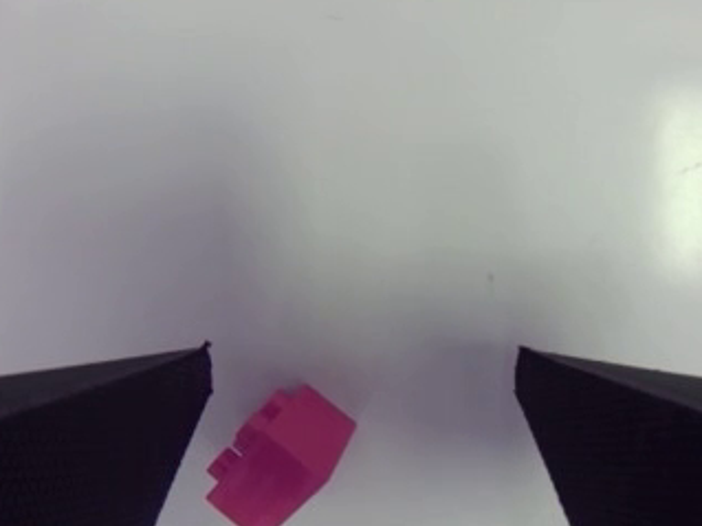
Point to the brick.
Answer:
(280, 461)

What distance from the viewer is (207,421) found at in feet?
0.498

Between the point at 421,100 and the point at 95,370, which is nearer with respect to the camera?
the point at 95,370

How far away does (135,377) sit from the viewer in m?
0.074

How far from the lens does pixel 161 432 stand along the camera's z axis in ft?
0.274

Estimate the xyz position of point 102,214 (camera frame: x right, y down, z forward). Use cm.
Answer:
(-8.2, -1.5, 15.0)

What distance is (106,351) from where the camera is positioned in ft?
0.518

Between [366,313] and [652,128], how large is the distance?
0.301 ft

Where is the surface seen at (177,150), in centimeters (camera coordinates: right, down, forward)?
(-5.2, -3.3, 14.1)

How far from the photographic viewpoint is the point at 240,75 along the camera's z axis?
13.3 cm

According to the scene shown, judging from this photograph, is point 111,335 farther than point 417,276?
Yes

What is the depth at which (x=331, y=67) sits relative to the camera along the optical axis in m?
0.127

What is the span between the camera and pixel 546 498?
0.130m

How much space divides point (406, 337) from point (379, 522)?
0.208 feet

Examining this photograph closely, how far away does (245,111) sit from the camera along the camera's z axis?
0.440 ft

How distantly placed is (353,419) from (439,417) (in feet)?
0.080

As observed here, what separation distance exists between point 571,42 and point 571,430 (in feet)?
0.310
